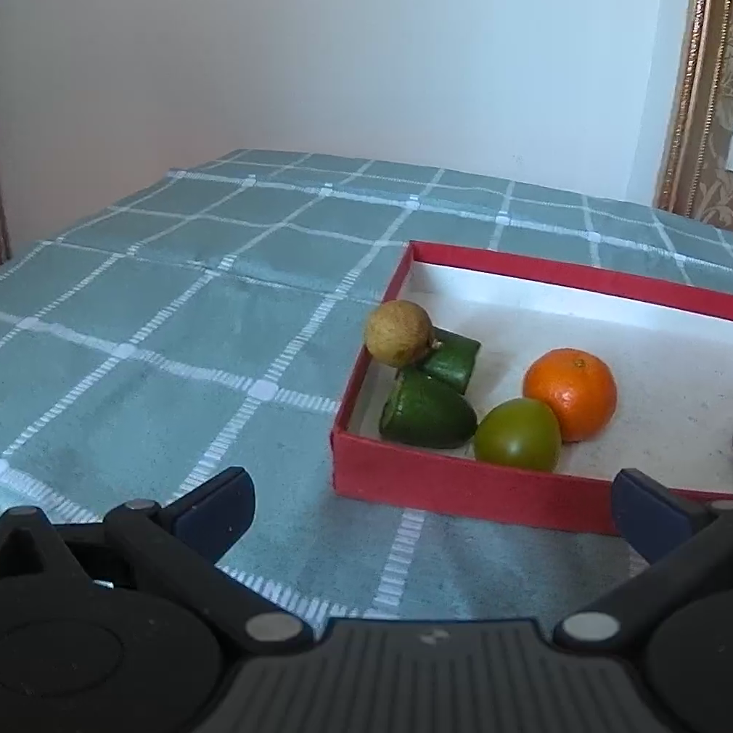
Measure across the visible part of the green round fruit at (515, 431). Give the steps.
Actual span ≈ 3.3 cm
Opposite edges: (478, 426), (561, 439)
Apparent span = √((561 − 478)² + (439 − 426)²) = 84 px
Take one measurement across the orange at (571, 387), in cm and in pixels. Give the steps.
Actual span ≈ 4.3 cm
Opposite edges: (544, 355), (605, 427)
Apparent span = √((605 − 544)² + (427 − 355)²) = 94 px
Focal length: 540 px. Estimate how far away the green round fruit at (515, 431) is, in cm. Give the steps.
Depth = focal length × actual span ÷ apparent span = 540 × 3.3 ÷ 84 = 21.2 cm
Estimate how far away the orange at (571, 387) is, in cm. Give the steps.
Depth = focal length × actual span ÷ apparent span = 540 × 4.3 ÷ 94 = 24.7 cm
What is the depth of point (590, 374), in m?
0.230
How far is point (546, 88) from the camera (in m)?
0.811
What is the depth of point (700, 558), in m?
0.075
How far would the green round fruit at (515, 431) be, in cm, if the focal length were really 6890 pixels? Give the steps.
Depth = focal length × actual span ÷ apparent span = 6890 × 3.3 ÷ 84 = 270.7 cm
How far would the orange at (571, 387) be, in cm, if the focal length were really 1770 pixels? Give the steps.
Depth = focal length × actual span ÷ apparent span = 1770 × 4.3 ÷ 94 = 81.0 cm
